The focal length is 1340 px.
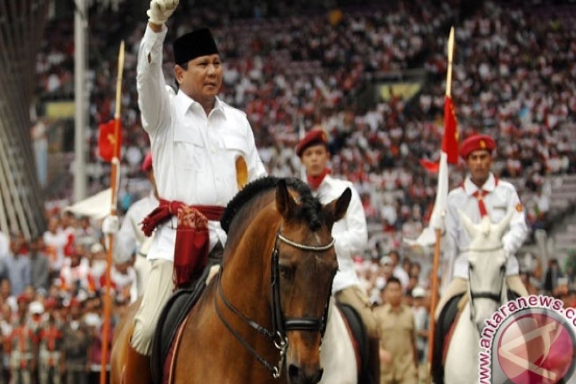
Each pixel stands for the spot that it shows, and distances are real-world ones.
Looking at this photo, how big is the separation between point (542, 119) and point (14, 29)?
12.5 meters

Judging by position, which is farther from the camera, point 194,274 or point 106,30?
point 106,30

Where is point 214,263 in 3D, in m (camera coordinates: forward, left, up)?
(7.60, 0.42, -0.41)

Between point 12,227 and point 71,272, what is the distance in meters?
5.96

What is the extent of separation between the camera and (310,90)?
122 ft

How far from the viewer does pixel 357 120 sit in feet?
114

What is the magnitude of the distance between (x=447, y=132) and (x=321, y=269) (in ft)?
27.4

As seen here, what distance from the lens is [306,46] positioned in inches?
1577

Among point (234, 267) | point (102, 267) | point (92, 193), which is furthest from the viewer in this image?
point (92, 193)

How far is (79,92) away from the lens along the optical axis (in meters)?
27.7

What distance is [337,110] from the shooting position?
35521mm

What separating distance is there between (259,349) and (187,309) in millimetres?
777

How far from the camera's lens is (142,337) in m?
7.45

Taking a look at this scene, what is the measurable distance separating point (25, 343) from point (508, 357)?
1005 cm

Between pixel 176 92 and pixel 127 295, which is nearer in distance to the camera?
pixel 176 92

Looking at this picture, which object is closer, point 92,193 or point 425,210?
point 425,210

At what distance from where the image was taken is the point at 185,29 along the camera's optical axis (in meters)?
41.6

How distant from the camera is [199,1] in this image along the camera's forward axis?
145 feet

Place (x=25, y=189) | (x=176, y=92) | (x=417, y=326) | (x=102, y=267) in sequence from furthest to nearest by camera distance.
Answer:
(x=25, y=189)
(x=102, y=267)
(x=417, y=326)
(x=176, y=92)

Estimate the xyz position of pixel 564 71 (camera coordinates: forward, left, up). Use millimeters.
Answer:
(33953, -6976, 3029)

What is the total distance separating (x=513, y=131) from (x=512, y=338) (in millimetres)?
20597

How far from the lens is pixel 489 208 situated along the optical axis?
41.7 feet

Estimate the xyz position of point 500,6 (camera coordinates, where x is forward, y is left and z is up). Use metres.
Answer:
(38.86, -6.14, 5.37)
